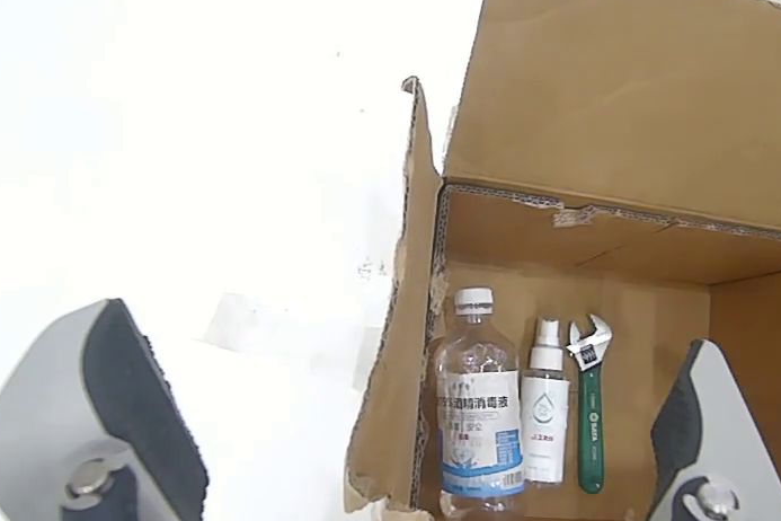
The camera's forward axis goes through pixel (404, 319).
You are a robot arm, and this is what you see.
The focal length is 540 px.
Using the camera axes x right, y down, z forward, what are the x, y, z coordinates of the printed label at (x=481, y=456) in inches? [1.9, 3.9, 15.4]
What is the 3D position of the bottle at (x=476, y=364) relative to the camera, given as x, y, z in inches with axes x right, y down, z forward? [1.8, 1.3, 15.8]
